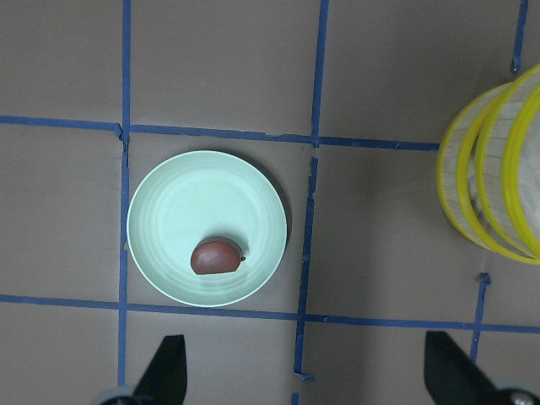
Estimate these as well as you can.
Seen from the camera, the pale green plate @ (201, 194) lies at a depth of 0.508 m.
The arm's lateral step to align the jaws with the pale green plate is 0.107 m to the left.
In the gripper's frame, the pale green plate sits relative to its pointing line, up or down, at 0.030 m up.
